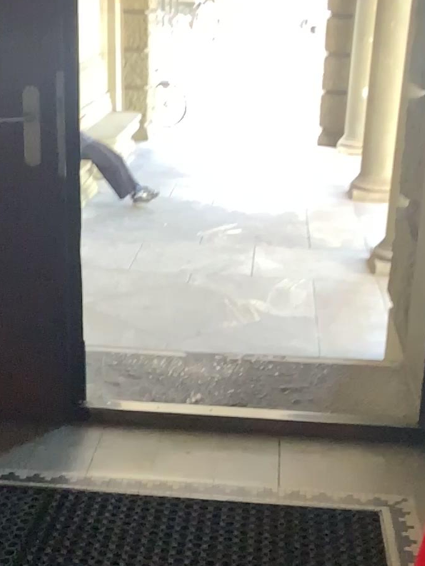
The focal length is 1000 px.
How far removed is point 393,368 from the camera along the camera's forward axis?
3.87 m

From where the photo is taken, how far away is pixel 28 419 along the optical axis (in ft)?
11.1

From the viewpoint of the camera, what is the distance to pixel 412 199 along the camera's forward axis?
4620 millimetres

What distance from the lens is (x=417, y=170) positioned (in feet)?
15.0

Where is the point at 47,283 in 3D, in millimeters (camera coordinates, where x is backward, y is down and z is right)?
(-3273, 3, -545)

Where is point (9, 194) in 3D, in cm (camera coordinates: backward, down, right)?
(-322, -28, -66)

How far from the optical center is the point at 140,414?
11.4 feet

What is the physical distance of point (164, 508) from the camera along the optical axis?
112 inches

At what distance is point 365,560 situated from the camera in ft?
8.67

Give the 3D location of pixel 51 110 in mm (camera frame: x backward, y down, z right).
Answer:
(-3117, -534, -499)

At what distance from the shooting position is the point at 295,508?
289 cm

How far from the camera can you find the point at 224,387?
3.66 m
